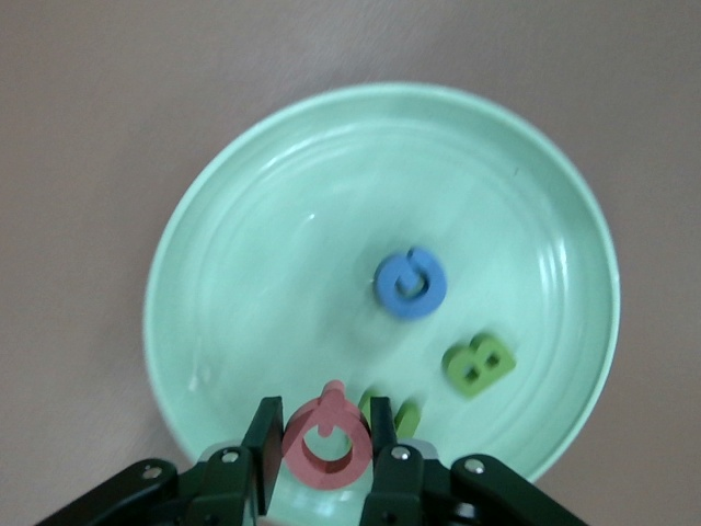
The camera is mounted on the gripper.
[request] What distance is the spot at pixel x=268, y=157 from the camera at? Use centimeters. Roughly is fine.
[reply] approximately 17 centimeters
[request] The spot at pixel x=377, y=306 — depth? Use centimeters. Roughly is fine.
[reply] approximately 20 centimeters
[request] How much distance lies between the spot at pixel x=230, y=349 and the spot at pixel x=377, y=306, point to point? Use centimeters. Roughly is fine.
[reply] approximately 7 centimeters
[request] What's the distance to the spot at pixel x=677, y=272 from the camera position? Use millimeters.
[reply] approximately 210 millimeters
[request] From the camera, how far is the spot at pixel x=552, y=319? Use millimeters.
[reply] approximately 199 millimeters
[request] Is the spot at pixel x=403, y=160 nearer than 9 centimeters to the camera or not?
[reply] no
